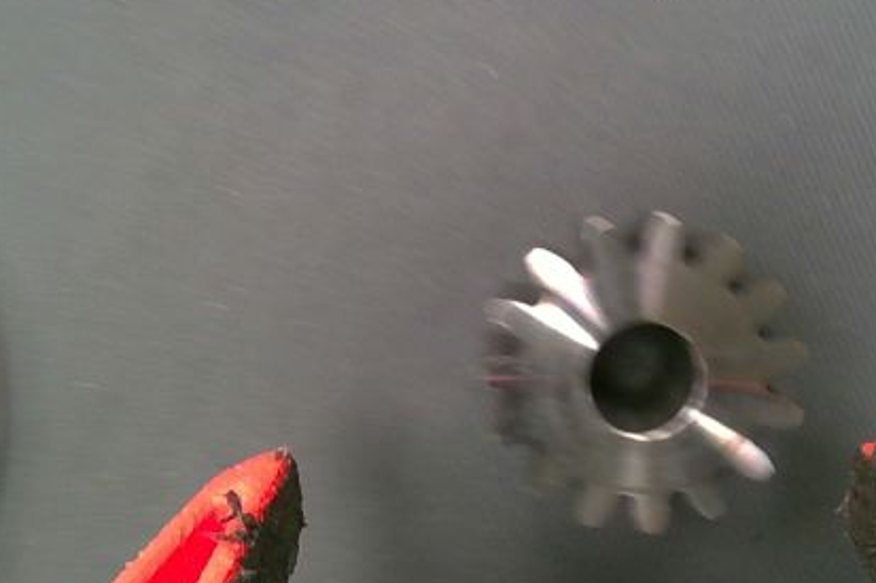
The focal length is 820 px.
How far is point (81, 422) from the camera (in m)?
0.135
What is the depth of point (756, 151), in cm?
12.9
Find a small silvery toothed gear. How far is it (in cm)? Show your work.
Location: (637, 363)
Opposite edges: (493, 384), (800, 363)
Span in the image = sqrt((800 - 493)^2 + (384 - 363)^2) = 308 px
Actual span ≈ 4.5 cm
Distance from the camera = focal length * actual span / span in the image = 820 * 4.5 / 308 = 12.0 cm
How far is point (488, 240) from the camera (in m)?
0.131
